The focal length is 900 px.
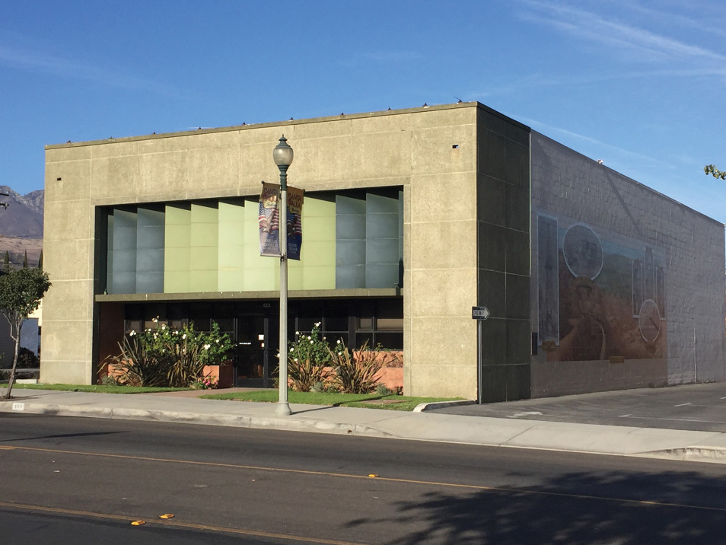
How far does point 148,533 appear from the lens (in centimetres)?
844

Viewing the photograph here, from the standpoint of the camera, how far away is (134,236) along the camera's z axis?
2943 centimetres

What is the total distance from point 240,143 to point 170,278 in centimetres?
504

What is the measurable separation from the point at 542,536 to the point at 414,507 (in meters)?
1.72

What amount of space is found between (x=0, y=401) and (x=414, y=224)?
38.1 ft

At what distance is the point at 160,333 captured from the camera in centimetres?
2875

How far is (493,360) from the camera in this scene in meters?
24.7

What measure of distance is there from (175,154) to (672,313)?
24620 millimetres

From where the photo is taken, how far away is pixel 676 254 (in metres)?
41.8

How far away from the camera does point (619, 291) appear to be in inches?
1368

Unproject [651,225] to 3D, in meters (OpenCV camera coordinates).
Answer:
(12.34, -2.01, 38.49)

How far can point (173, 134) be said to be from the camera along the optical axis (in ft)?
91.9

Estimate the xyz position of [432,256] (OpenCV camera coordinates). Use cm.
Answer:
(189, -42, 2450)

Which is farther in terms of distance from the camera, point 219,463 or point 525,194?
point 525,194

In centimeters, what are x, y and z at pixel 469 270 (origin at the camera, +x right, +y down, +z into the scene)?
(286, -5, 2408)

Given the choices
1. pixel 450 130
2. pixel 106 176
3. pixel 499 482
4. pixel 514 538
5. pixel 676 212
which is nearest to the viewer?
pixel 514 538

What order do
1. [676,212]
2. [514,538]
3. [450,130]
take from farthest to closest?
[676,212] > [450,130] > [514,538]

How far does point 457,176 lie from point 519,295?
426 cm

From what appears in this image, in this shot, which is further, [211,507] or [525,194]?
[525,194]

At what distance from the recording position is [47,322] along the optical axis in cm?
2949

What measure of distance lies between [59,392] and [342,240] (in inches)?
357

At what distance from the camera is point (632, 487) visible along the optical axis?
452 inches

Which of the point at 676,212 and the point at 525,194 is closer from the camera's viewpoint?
the point at 525,194
